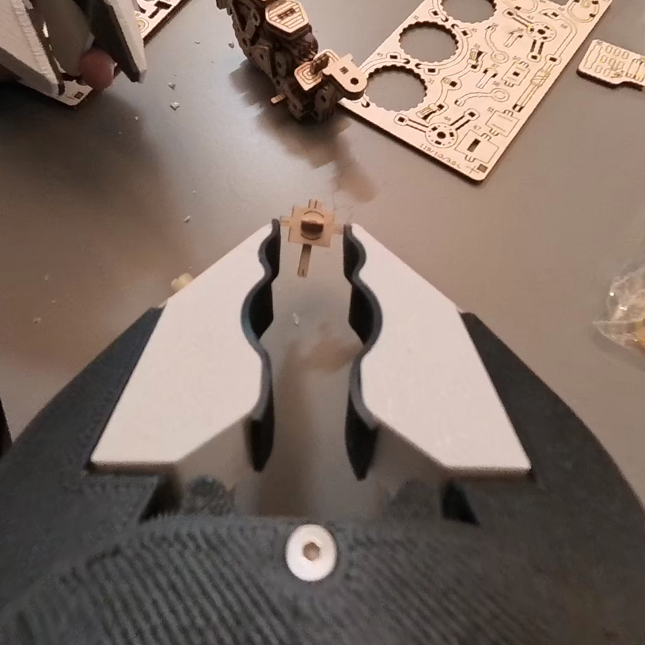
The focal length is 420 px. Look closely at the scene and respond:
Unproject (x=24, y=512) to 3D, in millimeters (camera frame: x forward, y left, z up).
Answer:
(61, 41, -25)

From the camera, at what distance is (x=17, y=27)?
0.358 feet

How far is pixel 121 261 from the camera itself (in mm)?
186

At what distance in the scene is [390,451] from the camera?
73mm

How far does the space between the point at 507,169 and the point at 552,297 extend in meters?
0.068

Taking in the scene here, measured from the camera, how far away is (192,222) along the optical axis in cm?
19.2

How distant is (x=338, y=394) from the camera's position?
171 millimetres

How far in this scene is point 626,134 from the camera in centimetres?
20.5

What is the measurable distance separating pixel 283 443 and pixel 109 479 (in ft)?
0.343

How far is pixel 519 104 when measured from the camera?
208 mm

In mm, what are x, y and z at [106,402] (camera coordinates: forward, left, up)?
(74, 37, -13)

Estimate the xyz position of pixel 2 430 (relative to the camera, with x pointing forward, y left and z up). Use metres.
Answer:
(0.179, 0.133, -0.043)

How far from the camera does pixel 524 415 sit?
75 millimetres

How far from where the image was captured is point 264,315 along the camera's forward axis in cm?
10.6
